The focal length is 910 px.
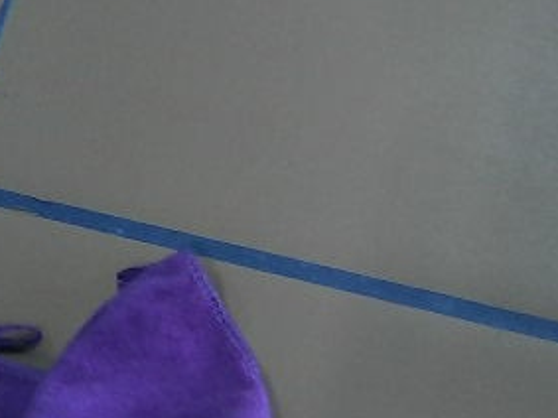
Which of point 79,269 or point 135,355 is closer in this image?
point 135,355

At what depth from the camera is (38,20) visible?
53.5cm

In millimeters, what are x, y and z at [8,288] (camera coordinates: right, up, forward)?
(-137, -41, 474)

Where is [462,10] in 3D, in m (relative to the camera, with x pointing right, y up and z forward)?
(0.097, 0.104, 0.484)

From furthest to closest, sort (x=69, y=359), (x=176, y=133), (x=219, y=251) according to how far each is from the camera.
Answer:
(x=176, y=133)
(x=219, y=251)
(x=69, y=359)

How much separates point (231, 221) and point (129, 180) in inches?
2.41

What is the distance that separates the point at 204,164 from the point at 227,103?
0.120ft

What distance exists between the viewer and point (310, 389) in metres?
0.422

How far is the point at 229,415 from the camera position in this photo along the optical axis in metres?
0.403

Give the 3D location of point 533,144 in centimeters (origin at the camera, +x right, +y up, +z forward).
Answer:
(12.6, 3.2, 44.6)

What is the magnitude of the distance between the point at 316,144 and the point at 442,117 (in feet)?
0.215

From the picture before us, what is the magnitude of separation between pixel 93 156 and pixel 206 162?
0.202ft

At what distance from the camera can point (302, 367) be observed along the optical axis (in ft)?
1.401

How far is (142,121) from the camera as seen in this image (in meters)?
0.496

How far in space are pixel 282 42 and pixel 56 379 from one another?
0.211m

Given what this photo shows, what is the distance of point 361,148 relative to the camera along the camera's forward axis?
465 mm

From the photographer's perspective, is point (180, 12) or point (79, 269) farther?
point (180, 12)

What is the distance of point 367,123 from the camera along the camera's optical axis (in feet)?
1.540

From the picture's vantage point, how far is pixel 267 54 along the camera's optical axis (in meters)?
0.497

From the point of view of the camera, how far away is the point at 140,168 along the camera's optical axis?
0.485 meters

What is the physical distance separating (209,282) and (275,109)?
10.2 centimetres

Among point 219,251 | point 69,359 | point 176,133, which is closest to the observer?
point 69,359

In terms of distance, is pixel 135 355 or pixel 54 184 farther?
pixel 54 184
